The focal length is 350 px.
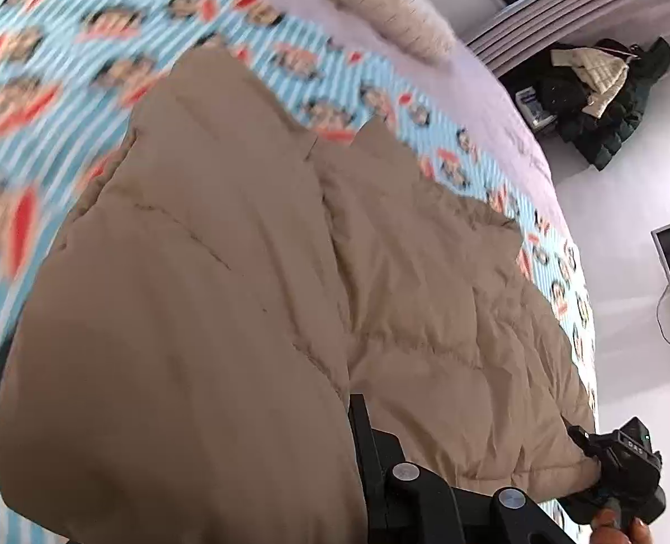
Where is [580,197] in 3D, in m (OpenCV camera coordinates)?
(1.387, -0.471, 1.562)

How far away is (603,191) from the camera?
1.443 meters

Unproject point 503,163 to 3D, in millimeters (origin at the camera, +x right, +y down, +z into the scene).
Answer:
(398, -268, 725)

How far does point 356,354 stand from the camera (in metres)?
0.182

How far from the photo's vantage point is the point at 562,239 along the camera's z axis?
77.7cm

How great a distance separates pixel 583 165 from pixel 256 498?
225.0 cm

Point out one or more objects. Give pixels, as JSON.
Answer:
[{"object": "tan puffy quilted coat", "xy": [263, 298]}, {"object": "cream pillow", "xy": [391, 13]}]

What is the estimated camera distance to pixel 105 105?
0.214m

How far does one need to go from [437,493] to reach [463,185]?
0.524m

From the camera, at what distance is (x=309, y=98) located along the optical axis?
37.1 cm

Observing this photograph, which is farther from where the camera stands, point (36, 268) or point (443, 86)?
point (443, 86)

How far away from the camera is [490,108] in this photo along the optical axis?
35.79 inches

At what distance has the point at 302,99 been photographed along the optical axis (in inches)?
14.24

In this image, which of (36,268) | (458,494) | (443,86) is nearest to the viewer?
(458,494)

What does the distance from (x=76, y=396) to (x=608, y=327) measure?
5.728 feet

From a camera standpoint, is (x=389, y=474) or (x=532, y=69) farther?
(x=532, y=69)

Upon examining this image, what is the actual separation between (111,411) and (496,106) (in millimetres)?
1231

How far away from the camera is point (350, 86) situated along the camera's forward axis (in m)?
0.427
